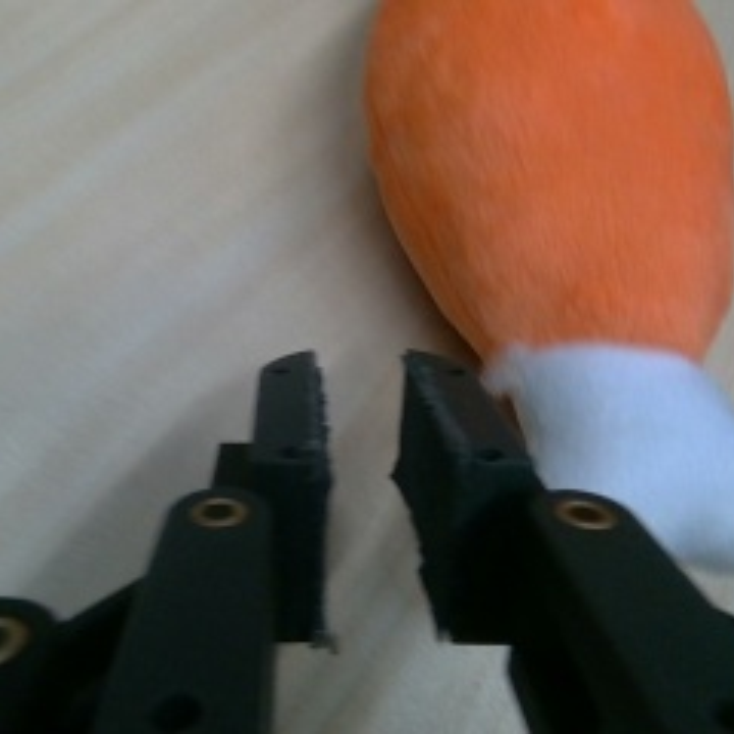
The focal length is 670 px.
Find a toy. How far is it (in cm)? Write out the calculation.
Pixel: (555, 169)
Endpoints: (438, 304), (731, 262)
Size in the image = √((731 - 438)² + (304 - 262)²) = 296 px
Actual size ≈ 5.5 cm
Distance from the camera = focal length × actual size / size in the image = 670 × 5.5 / 296 = 12.4 cm
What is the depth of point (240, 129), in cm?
16.3
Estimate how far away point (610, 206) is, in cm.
11.8
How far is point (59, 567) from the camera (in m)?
0.12
